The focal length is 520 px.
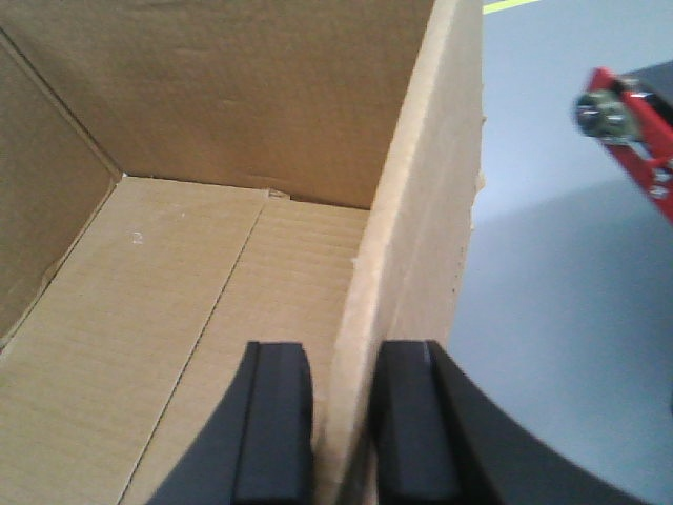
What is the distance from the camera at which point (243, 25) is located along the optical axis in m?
0.263

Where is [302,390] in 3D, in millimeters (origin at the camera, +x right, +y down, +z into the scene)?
(-6, 27, 90)

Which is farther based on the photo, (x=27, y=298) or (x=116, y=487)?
(x=27, y=298)

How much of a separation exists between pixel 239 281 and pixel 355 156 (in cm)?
11.4

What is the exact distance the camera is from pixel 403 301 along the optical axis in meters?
0.130

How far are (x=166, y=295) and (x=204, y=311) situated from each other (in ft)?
0.110

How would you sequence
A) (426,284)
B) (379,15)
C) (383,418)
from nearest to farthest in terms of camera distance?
(383,418), (426,284), (379,15)

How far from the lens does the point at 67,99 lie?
0.365 meters

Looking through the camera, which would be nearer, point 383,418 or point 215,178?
point 383,418

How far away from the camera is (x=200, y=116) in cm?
33.5

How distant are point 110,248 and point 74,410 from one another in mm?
123

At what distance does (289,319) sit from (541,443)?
255 mm

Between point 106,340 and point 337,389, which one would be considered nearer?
point 337,389

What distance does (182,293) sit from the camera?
0.352 meters

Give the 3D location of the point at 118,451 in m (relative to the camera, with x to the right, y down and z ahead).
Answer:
(-0.124, 0.124, 0.300)

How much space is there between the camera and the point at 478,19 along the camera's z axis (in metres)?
0.191

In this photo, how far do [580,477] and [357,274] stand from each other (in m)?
0.050

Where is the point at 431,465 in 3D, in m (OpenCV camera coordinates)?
(0.014, 0.034, 0.076)

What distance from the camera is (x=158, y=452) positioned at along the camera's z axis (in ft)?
0.963

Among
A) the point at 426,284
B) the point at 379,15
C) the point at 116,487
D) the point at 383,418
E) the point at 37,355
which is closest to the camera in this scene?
the point at 383,418

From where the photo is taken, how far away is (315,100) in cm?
29.4

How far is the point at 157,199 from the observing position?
1.357 ft

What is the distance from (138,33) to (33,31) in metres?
0.084
